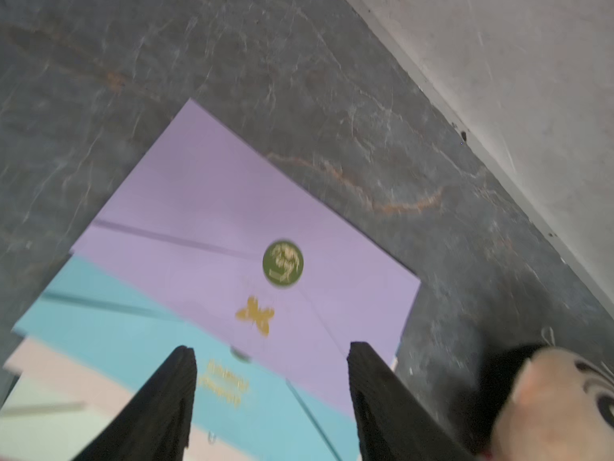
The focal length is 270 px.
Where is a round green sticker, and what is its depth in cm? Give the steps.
Location: (282, 263)
Edge pixels: (262, 263), (303, 263)
Size in pixels = 303 - 262 = 41 px
Actual size ~ 3.0 cm
Depth = focal length * actual size / size in pixels = 270 * 3.0 / 41 = 19.8 cm
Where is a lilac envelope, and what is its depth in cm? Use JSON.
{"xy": [241, 213], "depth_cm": 18.4}
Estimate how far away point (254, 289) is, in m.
0.183
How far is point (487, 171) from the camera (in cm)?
26.3
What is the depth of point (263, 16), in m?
0.201
